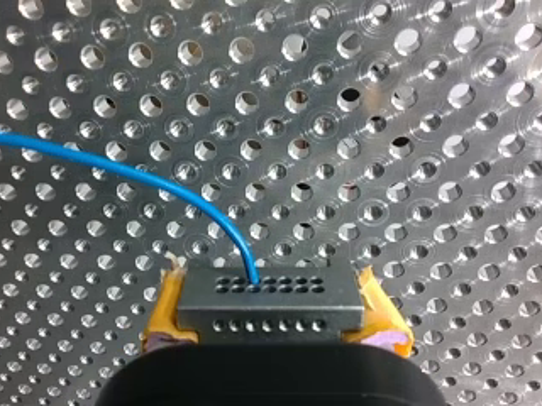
Depth to the point at (339, 110), please.
Answer:
20.0 cm.
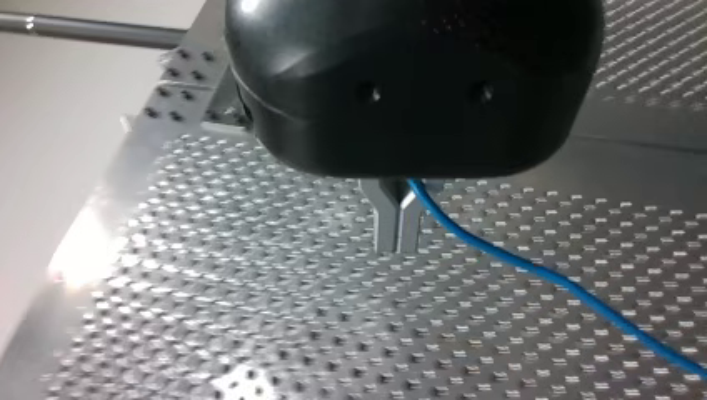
Depth to the point at (444, 279), please.
Answer:
41.8 cm.
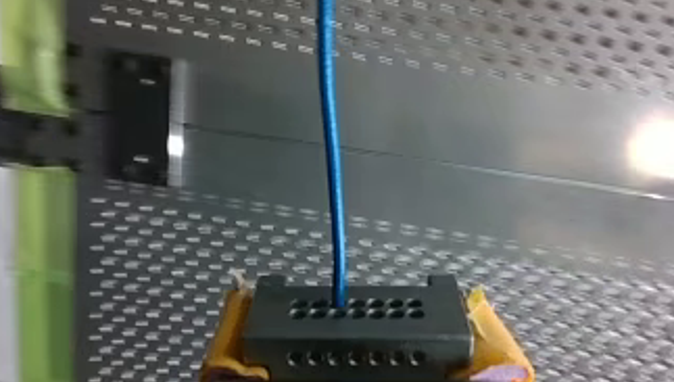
Depth to the point at (109, 282), please.
Answer:
52.7 cm.
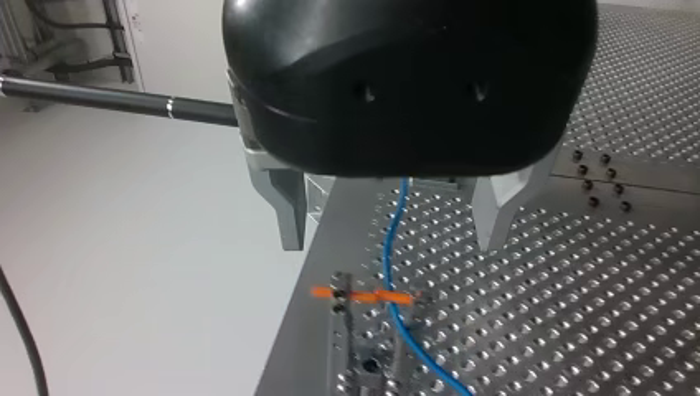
Depth to the point at (205, 179), please.
Answer:
166.5 cm.
